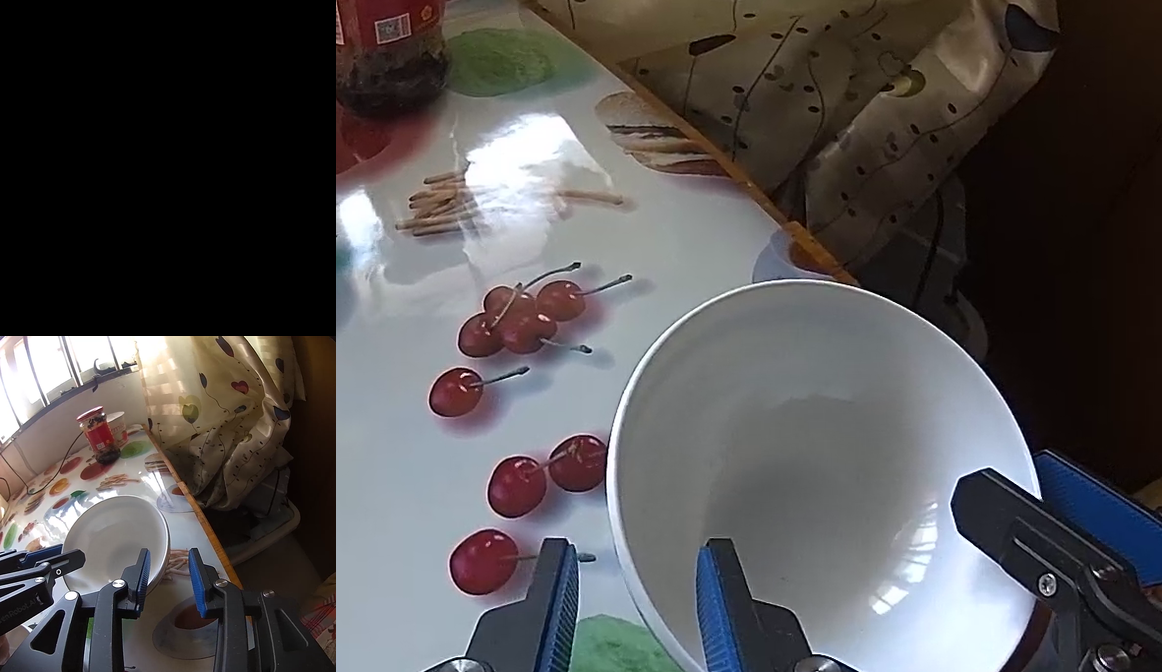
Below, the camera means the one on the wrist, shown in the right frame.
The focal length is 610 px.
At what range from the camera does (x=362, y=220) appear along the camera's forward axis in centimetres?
21.0

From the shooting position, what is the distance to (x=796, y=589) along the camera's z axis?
6.14 inches

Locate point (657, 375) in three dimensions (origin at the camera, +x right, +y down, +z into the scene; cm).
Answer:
(-2.0, 0.9, 13.3)

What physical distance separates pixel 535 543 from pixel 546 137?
0.626ft

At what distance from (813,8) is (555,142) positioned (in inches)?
9.19

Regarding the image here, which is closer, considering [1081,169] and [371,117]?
[371,117]

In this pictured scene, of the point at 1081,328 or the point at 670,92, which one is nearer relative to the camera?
the point at 670,92

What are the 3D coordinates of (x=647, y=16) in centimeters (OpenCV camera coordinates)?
(-6.2, -22.9, 38.5)

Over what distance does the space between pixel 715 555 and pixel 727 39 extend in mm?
387

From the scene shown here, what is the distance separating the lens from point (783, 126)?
1.391ft

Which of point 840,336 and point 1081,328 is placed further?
point 1081,328

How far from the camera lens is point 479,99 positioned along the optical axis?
275 mm

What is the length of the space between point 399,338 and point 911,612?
0.605 feet

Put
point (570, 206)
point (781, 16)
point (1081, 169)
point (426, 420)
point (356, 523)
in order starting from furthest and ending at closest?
point (1081, 169)
point (781, 16)
point (570, 206)
point (426, 420)
point (356, 523)

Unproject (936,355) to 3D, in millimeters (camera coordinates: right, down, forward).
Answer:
(52, 4, 163)

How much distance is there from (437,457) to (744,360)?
0.323 feet

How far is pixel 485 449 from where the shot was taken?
0.559 ft

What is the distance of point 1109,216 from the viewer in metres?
0.708

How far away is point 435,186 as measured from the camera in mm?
230

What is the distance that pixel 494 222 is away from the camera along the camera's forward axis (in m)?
0.225

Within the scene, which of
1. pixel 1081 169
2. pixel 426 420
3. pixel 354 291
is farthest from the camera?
pixel 1081 169

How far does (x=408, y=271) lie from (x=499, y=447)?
0.277ft

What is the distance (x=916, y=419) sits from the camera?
0.165m
